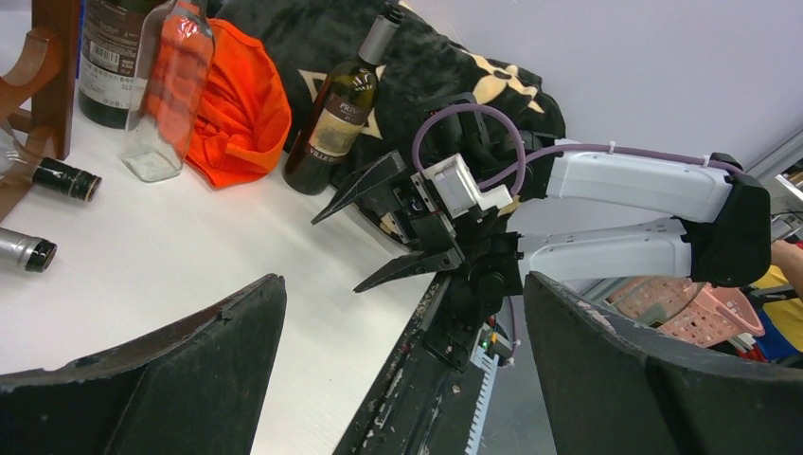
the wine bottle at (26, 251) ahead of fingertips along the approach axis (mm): 117
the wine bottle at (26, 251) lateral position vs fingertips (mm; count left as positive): +308
